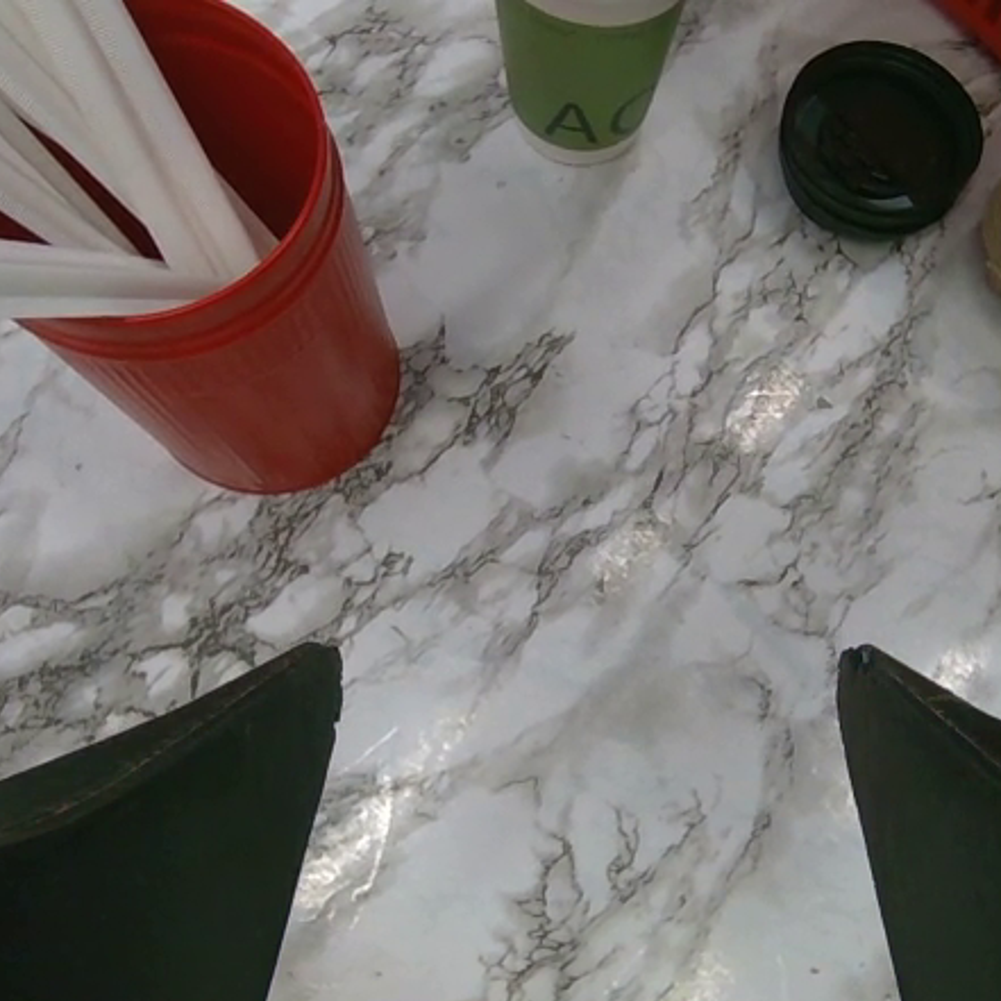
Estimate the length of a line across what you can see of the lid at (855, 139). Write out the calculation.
Actual size ≈ 9.3 cm
Edge pixels: (781, 139), (981, 139)
Size in pixels = 981 − 781 = 200 px
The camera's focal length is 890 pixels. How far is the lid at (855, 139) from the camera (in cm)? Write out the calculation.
Distance = focal length × actual size / size in pixels = 890 × 9.3 / 200 = 41.4 cm
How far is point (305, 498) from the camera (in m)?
0.371
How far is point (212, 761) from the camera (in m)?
0.104
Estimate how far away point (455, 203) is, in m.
0.407
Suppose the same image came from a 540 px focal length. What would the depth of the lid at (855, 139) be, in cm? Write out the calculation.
Distance = focal length × actual size / size in pixels = 540 × 9.3 / 200 = 25.1 cm
